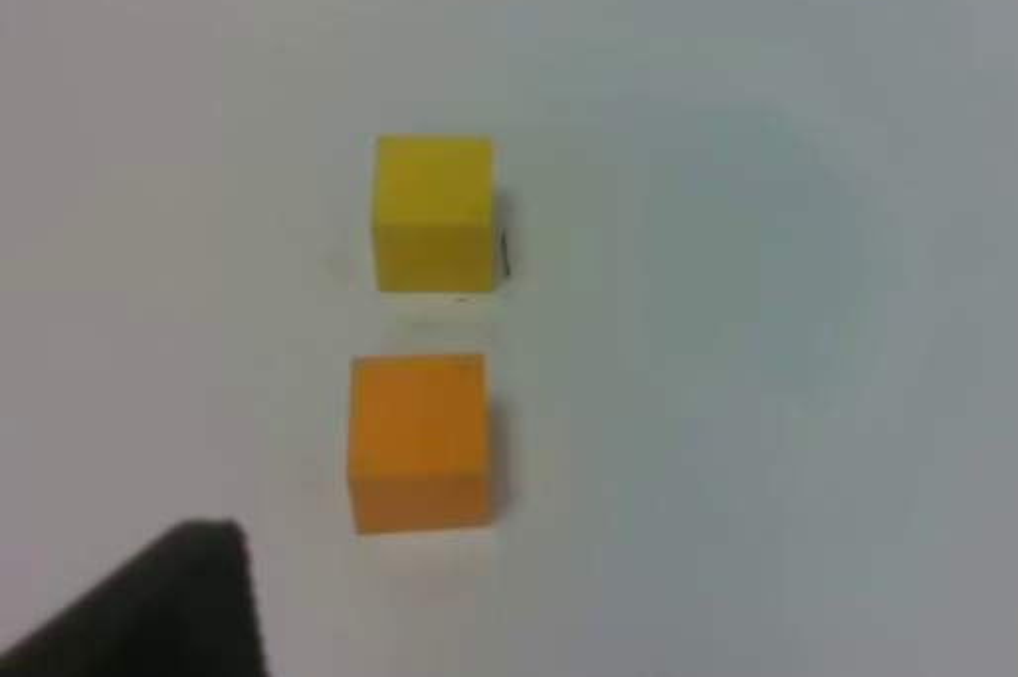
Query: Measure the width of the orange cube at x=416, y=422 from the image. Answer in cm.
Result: 4.0 cm.
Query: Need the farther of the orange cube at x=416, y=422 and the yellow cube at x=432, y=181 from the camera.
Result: The yellow cube.
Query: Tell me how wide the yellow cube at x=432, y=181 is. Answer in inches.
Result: 1.6 in.
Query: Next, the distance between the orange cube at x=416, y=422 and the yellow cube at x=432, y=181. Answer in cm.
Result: 9.6 cm.
